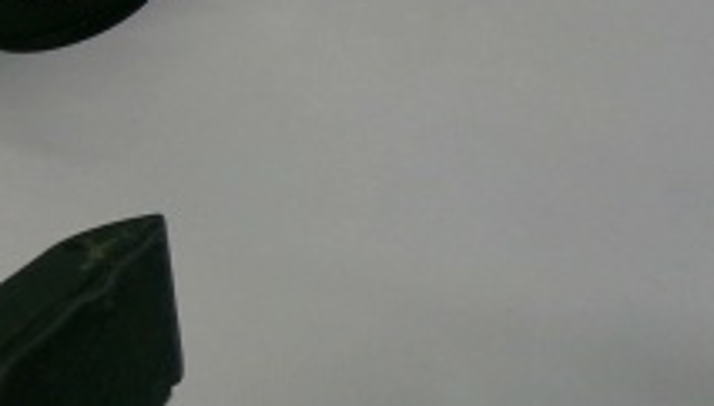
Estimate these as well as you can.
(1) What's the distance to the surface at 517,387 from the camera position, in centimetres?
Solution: Depth: 17.1cm.
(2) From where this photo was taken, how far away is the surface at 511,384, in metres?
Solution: 0.172m or so.
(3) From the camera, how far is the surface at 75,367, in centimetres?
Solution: Depth: 7.0cm.
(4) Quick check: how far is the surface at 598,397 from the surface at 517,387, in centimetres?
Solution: Roughly 1.9cm in a straight line.
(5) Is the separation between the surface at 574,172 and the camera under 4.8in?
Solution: No.
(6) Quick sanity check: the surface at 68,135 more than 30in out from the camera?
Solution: No.
